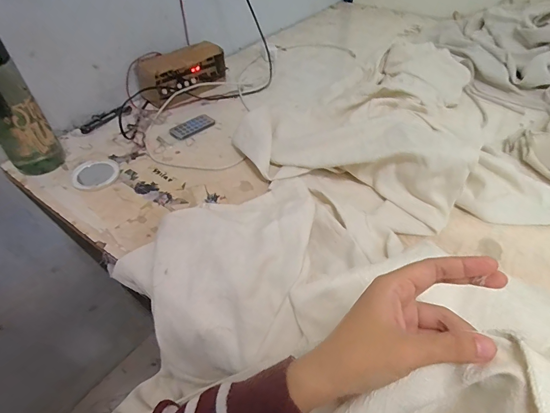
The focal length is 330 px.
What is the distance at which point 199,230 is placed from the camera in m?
0.408

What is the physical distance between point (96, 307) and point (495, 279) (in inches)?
37.18

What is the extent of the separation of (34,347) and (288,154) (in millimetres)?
767

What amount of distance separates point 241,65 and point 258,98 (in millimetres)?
173

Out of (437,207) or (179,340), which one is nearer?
(179,340)

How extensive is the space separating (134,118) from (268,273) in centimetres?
47.7

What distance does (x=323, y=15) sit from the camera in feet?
3.947

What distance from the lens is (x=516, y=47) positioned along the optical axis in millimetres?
773

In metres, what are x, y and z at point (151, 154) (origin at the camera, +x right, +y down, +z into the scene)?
(-0.219, -0.092, 0.591)

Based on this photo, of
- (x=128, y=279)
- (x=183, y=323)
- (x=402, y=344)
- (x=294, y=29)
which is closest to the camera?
(x=402, y=344)

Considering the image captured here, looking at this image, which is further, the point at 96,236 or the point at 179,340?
the point at 96,236

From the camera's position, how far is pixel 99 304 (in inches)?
35.30

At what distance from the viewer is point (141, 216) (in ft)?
1.593

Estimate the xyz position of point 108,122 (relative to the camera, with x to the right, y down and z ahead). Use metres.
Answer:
(-0.328, -0.166, 0.657)

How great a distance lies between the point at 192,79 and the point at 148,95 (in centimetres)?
10.1

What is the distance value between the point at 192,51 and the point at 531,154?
2.196 ft

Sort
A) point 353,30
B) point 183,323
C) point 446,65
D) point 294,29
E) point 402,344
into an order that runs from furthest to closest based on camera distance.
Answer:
point 353,30
point 294,29
point 446,65
point 183,323
point 402,344

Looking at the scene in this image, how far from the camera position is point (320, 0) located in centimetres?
118.0

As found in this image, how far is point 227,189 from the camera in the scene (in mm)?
531

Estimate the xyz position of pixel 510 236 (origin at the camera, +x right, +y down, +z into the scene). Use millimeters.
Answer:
(324, 42, 462)

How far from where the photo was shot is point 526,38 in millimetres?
768

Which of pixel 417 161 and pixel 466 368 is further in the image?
pixel 417 161

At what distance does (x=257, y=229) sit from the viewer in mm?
418
